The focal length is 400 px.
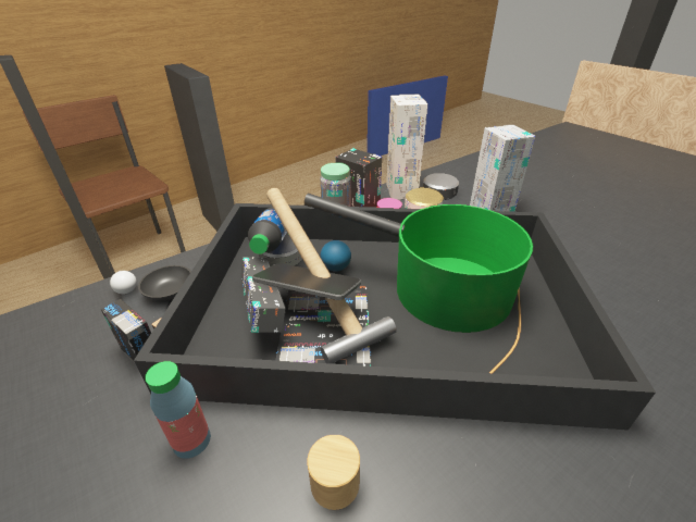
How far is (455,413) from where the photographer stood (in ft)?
1.614

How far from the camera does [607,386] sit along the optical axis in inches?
17.52

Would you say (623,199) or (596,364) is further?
(623,199)

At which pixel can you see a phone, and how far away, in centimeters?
(307, 282), 58.6 centimeters

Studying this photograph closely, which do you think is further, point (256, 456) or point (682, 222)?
point (682, 222)

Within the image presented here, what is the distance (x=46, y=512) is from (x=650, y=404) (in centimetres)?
71.5

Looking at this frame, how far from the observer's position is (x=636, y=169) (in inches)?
43.17

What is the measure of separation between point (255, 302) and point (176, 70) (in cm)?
202.9

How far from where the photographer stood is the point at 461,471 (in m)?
0.445

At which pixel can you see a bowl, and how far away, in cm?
(163, 283), 71.0 cm

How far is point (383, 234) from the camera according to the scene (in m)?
0.802

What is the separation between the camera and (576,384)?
44.8 cm

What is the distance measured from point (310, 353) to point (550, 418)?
0.316m

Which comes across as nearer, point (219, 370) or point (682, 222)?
point (219, 370)

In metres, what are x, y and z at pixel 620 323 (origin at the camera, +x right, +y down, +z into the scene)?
(0.428, 0.098, 0.626)

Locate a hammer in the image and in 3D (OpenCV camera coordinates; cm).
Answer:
[340,308], at (-1.0, 6.9, 57.9)

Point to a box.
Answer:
[363, 176]

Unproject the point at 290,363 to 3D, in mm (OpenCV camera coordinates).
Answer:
(-68, 123, 475)

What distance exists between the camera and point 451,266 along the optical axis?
73.7cm

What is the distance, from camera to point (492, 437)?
47.7 cm

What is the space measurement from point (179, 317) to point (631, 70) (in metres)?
1.452
